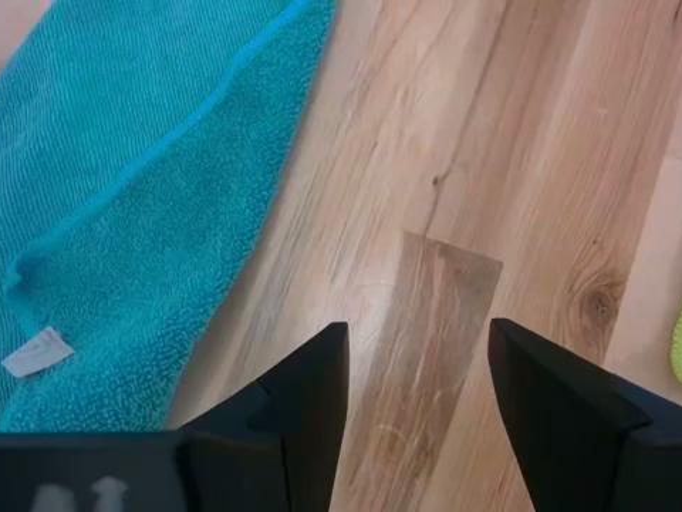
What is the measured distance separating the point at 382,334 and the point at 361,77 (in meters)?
0.11

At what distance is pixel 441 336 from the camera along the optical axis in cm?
17.1

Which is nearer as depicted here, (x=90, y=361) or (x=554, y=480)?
(x=554, y=480)

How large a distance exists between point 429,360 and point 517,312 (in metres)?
0.04

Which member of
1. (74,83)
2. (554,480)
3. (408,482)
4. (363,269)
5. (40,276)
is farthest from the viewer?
(74,83)

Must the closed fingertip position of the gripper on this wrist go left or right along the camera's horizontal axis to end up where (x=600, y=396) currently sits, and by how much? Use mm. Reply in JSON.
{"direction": "right", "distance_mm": 20}

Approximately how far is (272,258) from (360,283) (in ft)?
0.13

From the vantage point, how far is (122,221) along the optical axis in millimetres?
206

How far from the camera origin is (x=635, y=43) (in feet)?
0.59

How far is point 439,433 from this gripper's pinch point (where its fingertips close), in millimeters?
72

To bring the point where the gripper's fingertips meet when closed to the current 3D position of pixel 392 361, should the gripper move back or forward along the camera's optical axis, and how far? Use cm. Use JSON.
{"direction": "forward", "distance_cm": 6.4}

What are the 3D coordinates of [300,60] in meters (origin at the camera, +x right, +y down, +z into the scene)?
(-0.017, -0.086, 0.205)

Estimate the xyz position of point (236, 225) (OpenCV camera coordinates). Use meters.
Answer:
(-0.042, -0.012, 0.189)

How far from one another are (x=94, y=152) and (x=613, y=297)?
0.23 m

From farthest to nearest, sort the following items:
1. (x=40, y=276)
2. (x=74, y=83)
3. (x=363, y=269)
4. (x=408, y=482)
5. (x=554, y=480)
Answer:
(x=74, y=83) > (x=40, y=276) > (x=363, y=269) > (x=408, y=482) > (x=554, y=480)

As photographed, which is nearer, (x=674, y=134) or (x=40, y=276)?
(x=674, y=134)

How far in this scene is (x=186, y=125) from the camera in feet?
0.69

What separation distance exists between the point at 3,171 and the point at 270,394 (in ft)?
0.71

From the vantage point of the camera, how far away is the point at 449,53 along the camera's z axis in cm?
19.7

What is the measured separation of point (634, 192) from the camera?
0.17 m

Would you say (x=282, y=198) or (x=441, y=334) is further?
(x=282, y=198)

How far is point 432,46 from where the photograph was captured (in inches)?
7.87

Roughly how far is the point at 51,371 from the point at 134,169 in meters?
0.09

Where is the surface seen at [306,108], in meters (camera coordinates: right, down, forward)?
(-0.015, -0.065, 0.207)

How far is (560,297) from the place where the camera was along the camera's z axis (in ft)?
0.54

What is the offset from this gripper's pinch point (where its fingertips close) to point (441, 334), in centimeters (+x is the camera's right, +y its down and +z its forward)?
(2.0, 0.9, 6.2)

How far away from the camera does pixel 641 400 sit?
63 mm
